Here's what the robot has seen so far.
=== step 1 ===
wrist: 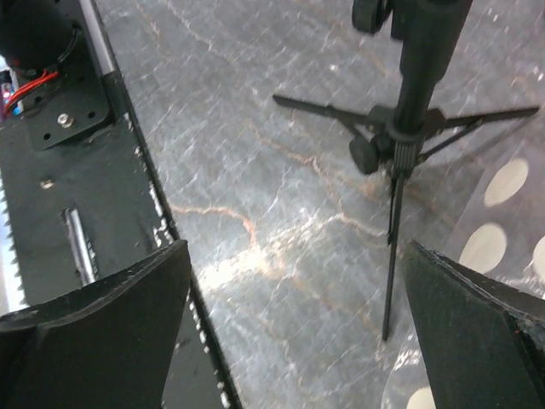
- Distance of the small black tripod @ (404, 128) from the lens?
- 18.2 centimetres
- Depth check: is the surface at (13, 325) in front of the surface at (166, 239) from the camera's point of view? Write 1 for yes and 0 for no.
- 1
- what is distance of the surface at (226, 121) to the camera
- 29.4 centimetres
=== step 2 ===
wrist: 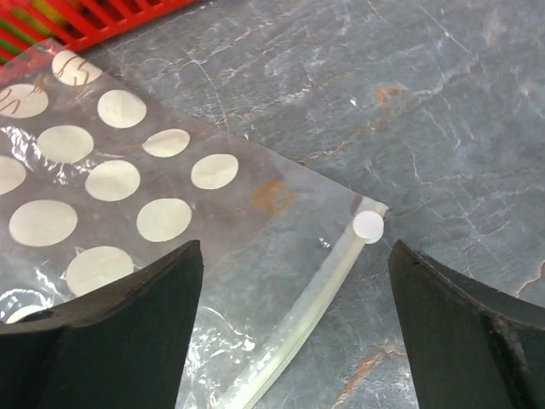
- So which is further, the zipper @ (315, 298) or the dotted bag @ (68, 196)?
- the dotted bag
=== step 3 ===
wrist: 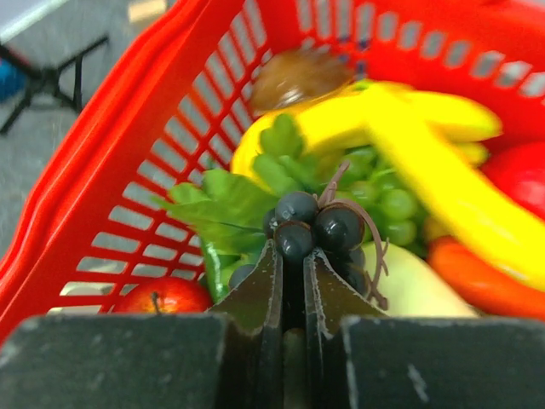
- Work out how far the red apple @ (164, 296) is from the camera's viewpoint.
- 24.6 centimetres
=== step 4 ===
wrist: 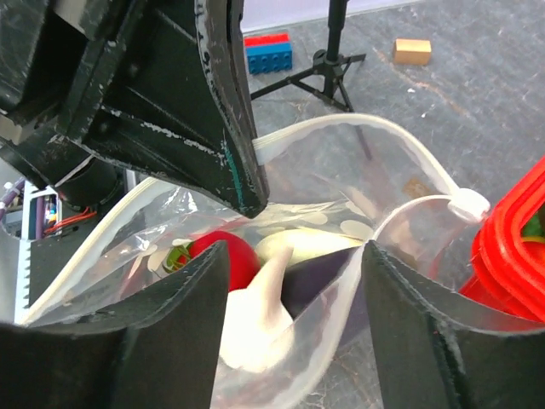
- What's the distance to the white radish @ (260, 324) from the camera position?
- 23.9 centimetres
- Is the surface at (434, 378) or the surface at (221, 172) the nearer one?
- the surface at (434, 378)
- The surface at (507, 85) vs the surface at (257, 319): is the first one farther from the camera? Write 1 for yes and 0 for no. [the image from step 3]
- 1
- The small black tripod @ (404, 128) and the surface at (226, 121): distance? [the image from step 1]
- 15.4 centimetres
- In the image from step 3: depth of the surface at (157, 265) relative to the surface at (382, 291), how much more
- 9.8 centimetres
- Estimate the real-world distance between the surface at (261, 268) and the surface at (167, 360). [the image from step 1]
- 13.1 centimetres
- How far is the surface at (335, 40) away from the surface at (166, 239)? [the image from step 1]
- 20.5 centimetres
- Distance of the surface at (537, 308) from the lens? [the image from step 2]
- 7.7 centimetres
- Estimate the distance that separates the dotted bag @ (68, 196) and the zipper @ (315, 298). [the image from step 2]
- 14.6 centimetres
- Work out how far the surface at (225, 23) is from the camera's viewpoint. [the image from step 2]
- 26.9 centimetres
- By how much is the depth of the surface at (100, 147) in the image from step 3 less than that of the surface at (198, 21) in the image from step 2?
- 7.7 centimetres
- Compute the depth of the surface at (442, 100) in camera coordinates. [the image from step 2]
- 21.6 centimetres
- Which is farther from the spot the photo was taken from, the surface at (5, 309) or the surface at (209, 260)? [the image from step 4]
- the surface at (5, 309)
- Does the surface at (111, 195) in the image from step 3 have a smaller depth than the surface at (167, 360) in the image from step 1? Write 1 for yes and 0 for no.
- 0
